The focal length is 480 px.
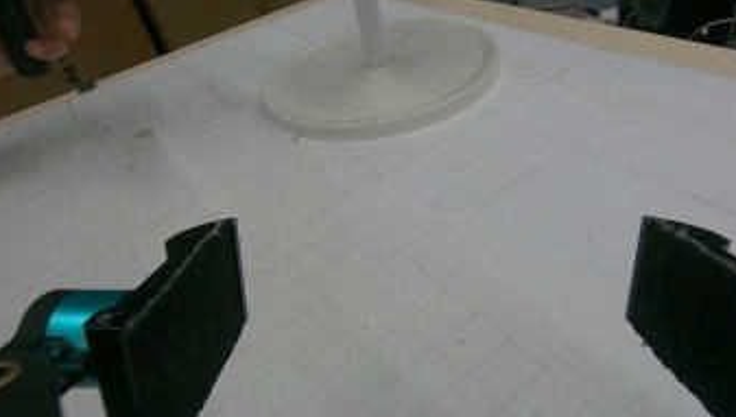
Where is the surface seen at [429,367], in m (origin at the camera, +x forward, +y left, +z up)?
(0.197, -0.026, -0.067)

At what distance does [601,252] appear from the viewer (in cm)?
22.4

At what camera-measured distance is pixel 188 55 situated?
578 millimetres

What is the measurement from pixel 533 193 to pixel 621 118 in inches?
3.75

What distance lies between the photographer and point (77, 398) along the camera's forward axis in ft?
0.727

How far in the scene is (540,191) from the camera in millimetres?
267

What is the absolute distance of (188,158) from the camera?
380 millimetres

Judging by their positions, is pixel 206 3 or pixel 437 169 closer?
pixel 437 169

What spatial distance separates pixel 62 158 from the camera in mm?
428

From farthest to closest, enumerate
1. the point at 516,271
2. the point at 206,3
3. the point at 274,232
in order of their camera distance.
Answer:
the point at 206,3 > the point at 274,232 > the point at 516,271

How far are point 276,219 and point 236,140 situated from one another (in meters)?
0.120

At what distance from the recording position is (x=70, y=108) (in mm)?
523

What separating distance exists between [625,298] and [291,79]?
0.331 metres

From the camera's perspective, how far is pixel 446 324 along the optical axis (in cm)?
21.1

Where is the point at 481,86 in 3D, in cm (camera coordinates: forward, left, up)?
(36.1, -8.7, 9.3)

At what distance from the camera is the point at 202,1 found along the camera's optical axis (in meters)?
1.825

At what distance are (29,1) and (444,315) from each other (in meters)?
0.376

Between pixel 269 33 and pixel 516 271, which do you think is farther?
pixel 269 33

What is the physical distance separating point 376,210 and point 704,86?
0.242m

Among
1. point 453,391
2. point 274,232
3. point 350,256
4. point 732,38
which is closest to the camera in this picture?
point 453,391

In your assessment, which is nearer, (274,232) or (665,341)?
(665,341)

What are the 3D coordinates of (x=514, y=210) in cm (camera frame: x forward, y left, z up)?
(26.0, -8.1, -0.1)

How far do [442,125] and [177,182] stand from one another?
19.8cm
